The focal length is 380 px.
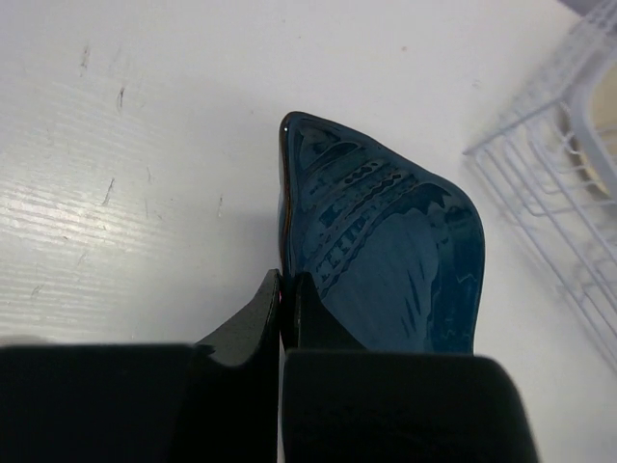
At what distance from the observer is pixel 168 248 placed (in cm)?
22.6

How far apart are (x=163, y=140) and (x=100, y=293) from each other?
0.10 metres

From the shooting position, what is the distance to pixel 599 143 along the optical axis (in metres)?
0.22

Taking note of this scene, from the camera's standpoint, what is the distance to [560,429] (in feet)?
1.13

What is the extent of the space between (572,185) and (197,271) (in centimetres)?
37.8

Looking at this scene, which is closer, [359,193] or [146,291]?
[359,193]

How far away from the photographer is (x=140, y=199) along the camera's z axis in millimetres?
223

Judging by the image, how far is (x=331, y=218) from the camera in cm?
15.9

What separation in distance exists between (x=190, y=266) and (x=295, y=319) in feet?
0.49

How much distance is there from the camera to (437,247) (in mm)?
201

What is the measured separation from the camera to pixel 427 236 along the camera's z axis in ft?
0.65

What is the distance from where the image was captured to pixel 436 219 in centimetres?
19.7

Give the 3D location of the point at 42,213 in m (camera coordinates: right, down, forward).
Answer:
(-0.143, -0.011, 0.202)

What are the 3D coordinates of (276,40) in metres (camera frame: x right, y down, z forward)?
(-0.022, -0.138, 0.267)

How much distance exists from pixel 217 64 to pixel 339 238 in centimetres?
15.9

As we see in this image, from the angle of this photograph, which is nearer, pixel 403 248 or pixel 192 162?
pixel 403 248

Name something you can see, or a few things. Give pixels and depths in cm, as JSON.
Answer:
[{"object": "glossy dark blue leaf-shaped dish", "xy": [386, 251], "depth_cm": 18.3}]

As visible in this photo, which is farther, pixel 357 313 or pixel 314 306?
pixel 357 313
